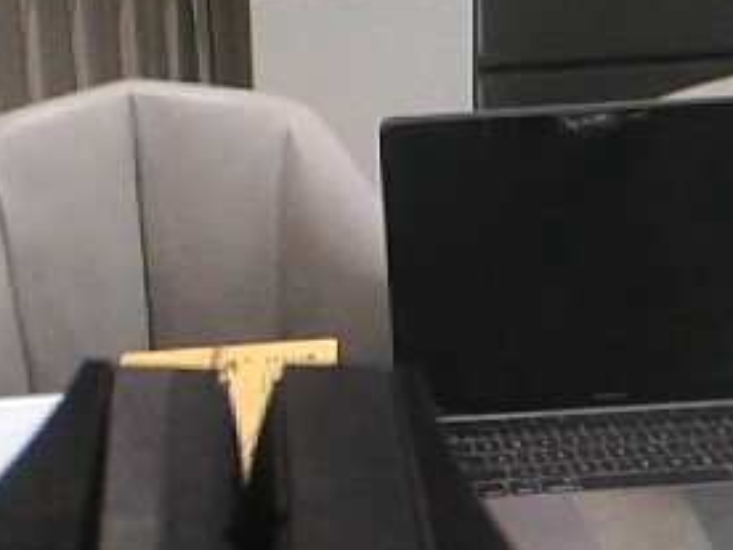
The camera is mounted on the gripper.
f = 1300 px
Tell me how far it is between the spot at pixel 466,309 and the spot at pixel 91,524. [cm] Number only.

81.1

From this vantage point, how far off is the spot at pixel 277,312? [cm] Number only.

124.6

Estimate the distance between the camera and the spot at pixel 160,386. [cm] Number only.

11.3

